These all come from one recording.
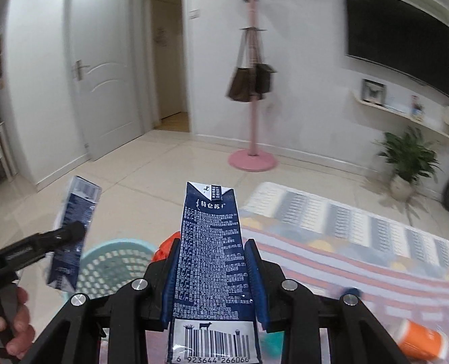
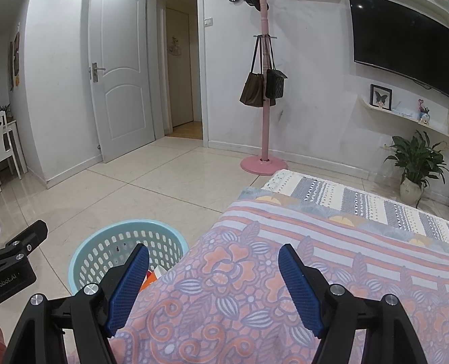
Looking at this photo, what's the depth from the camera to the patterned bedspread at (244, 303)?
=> about 0.22 m
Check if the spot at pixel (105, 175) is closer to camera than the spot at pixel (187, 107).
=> yes
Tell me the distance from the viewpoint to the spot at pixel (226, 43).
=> about 1.54 m
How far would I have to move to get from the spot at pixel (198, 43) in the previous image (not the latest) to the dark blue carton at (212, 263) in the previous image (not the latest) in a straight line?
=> about 1.92 m
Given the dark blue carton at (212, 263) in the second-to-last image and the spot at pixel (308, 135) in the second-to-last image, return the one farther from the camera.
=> the spot at pixel (308, 135) in the second-to-last image
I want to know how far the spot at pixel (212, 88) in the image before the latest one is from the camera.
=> about 1.70 m
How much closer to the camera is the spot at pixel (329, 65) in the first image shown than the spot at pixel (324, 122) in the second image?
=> 0.26 m
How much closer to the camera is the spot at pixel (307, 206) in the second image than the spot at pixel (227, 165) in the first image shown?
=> 1.14 m
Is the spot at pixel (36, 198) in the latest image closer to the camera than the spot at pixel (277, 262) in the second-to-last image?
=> no
